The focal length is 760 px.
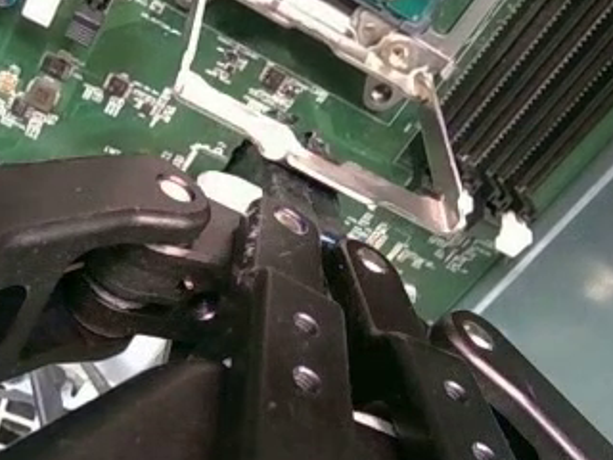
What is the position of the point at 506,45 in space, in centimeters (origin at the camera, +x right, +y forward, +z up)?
(4.9, 19.3, 4.6)

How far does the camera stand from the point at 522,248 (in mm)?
211

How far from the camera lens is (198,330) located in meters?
0.11

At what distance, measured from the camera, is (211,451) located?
7.4 cm

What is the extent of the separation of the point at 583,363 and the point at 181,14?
0.430ft

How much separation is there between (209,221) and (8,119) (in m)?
0.10

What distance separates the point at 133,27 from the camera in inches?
7.30

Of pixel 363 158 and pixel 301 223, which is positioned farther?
pixel 363 158

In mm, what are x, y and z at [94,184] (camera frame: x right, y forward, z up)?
(-29, 102, 6)

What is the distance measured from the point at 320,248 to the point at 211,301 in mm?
20

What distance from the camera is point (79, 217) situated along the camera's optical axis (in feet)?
0.31

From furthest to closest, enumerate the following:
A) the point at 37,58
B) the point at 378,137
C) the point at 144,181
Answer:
1. the point at 378,137
2. the point at 37,58
3. the point at 144,181

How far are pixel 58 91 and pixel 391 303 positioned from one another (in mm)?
117

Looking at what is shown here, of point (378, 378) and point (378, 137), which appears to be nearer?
point (378, 378)

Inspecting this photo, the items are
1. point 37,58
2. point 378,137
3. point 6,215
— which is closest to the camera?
point 6,215

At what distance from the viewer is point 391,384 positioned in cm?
9.9

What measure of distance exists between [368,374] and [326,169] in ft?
0.20

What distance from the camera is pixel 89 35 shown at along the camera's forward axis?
0.17m

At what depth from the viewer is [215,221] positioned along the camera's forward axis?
12.2 cm

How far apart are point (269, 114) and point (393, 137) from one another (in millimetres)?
35

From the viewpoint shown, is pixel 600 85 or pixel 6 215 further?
pixel 600 85

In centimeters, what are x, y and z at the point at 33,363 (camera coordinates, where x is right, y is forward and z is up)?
(-3.6, 9.7, -1.7)

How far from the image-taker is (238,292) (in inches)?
4.04
